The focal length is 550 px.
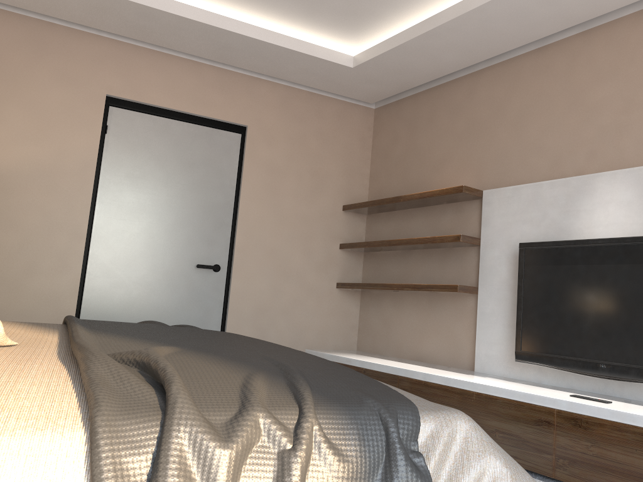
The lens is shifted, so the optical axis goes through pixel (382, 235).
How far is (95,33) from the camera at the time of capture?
12.6ft

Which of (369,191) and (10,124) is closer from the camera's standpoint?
(10,124)

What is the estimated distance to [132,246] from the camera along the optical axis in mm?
3896

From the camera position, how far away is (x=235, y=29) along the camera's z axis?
367 cm

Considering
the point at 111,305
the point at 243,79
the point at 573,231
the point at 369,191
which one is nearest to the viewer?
the point at 573,231

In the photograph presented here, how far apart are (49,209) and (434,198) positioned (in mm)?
2557

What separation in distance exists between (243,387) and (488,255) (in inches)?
111

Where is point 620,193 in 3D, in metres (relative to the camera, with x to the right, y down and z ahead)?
(1.28, -0.23, 2.97)

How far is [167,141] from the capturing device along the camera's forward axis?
4.07m

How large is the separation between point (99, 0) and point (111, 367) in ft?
10.7

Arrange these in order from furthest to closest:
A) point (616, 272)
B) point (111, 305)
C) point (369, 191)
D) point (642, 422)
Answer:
1. point (369, 191)
2. point (111, 305)
3. point (616, 272)
4. point (642, 422)

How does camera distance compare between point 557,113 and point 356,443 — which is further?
point 557,113

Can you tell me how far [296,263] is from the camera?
4.42 m

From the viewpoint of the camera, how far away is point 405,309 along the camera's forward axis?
13.9 ft

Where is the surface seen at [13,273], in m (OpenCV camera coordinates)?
(-2.34, 0.24, 3.50)

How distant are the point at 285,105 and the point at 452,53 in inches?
58.0

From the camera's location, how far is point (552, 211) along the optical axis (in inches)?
129

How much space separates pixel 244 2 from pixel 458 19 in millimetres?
1420

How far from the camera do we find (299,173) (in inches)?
177

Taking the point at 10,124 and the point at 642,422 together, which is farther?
the point at 10,124

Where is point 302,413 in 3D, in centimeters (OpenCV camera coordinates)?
(-13, 29, 91)

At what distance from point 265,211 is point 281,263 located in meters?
0.43

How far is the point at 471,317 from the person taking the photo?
371 cm
